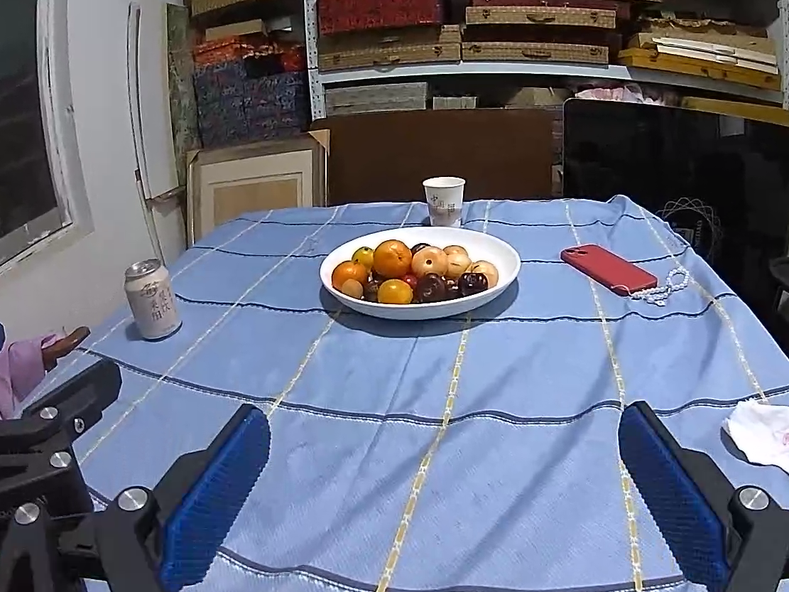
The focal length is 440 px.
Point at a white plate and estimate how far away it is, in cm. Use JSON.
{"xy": [480, 246], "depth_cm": 63.1}
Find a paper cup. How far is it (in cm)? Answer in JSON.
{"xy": [444, 192], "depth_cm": 72.9}
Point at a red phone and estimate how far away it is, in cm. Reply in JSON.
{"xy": [599, 263], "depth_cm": 59.9}
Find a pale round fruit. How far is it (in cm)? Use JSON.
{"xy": [429, 259], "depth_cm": 51.5}
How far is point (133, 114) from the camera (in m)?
1.267
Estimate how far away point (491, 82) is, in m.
1.511
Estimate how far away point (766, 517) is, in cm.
5.5
